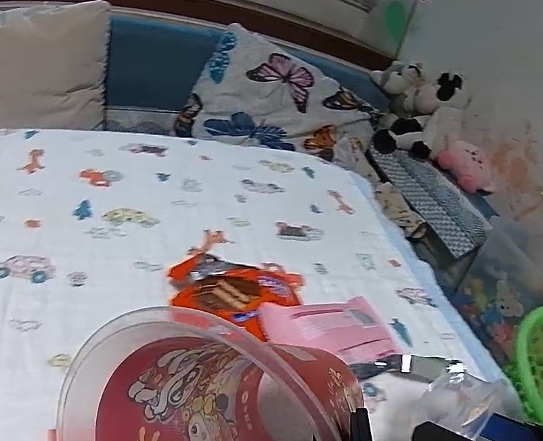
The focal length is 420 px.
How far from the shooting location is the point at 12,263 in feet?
0.905

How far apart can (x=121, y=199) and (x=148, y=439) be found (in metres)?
0.297

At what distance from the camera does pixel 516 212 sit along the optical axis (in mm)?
1127

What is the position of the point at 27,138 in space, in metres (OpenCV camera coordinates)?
(-0.289, -0.112, 0.430)

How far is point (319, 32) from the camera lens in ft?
4.948

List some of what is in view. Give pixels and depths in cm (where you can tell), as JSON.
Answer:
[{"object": "clear toy bin", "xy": [513, 289]}, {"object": "red cartoon-printed plastic cup", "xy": [202, 431], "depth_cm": 13.3}, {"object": "bed", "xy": [66, 235], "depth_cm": 32.0}]

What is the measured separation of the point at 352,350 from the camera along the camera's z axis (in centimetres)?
26.6

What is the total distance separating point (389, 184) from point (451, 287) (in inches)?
13.74

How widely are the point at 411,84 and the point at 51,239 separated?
1332 mm

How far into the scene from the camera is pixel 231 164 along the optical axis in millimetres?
518

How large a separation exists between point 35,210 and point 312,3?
1.853 meters

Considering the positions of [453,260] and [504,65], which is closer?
[453,260]

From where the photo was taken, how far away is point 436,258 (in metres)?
1.119

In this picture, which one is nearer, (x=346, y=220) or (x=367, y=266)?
(x=367, y=266)

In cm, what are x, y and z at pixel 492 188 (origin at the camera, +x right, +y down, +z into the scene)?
(69.6, -13.1, 120.9)

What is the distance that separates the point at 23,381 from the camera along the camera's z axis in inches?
8.05

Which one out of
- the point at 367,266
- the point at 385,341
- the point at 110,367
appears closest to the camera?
the point at 110,367

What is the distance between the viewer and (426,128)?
128.1cm
